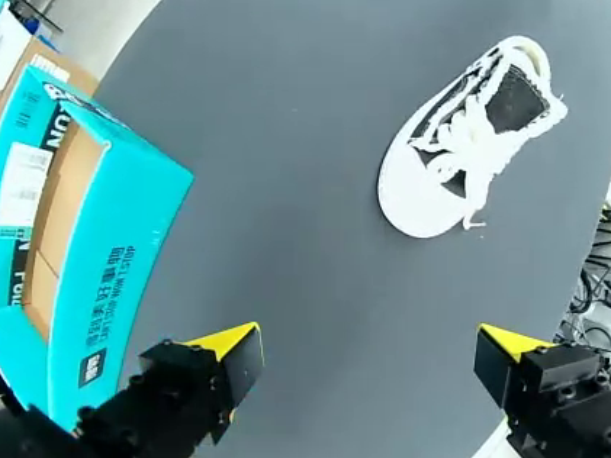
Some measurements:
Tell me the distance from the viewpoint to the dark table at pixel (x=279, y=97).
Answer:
30.3 centimeters
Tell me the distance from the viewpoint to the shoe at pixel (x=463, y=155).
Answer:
20.8 centimeters
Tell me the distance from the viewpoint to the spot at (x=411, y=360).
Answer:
28.8 centimeters
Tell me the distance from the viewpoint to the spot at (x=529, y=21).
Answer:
26.5 centimeters
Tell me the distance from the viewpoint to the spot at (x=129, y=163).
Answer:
20.4 centimeters
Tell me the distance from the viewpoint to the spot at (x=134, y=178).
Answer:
21.9 centimeters
